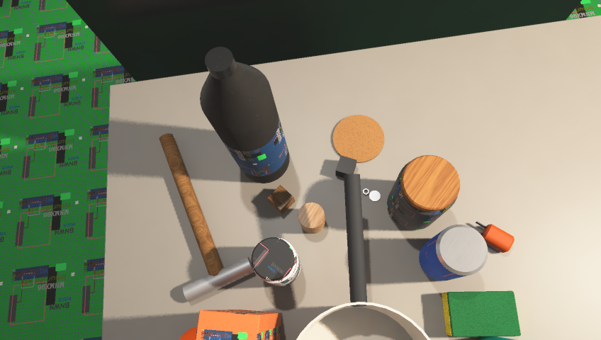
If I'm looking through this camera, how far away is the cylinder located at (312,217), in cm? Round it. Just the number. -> 64
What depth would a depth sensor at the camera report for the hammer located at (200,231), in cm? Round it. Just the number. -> 67
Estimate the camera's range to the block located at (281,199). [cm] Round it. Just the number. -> 68
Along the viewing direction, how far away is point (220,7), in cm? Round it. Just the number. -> 77
